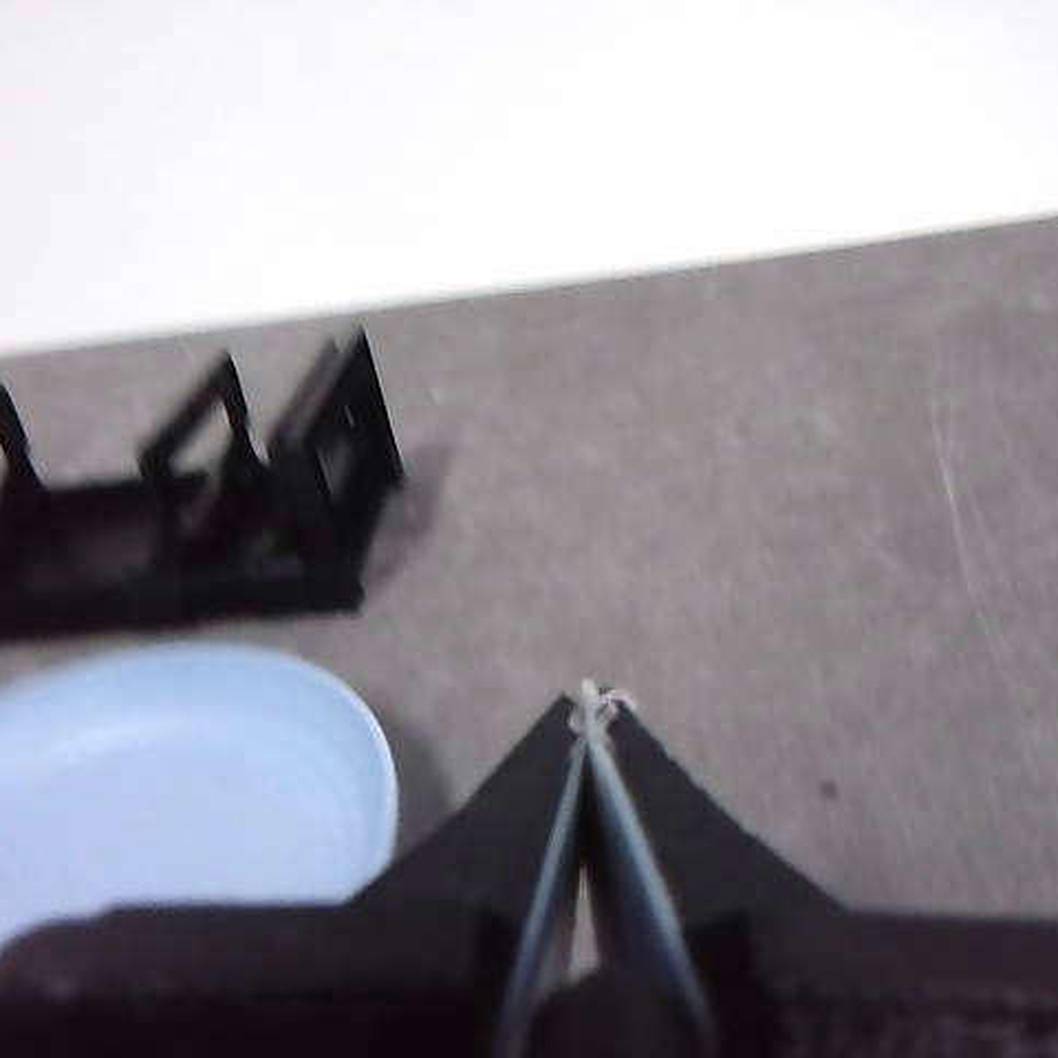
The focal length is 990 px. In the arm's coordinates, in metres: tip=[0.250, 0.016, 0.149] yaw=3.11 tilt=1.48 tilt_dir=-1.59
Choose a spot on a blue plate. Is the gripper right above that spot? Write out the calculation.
Blue plate: at (117, 814)
Going straight down, the gripper lands: below the image
Gap right in the image ≈ -0.174 m
Gap up in the image ≈ 0.142 m
Image right, in the arm's axes = (cos(yaw), sin(yaw)) = (cos(3.11), sin(3.11)) = (-1.000, 0.032)
Image up, in the arm's axes = (-sin(yaw), cos(yaw)) = (-0.032, -1.000)
Move = gap right × image right + gap up × image up = -0.174 × (-1.000, 0.032) + 0.142 × (-0.032, -1.000) = (0.169, -0.148) m
Goal = tip + move = (0.250, 0.016) + (0.169, -0.148) = (0.419, -0.132) m
Length of the move = √(0.169² + (-0.148)²) = 0.225 m
Lined up (within 0.02 m)? 0.225 ≥ 0.02, so no
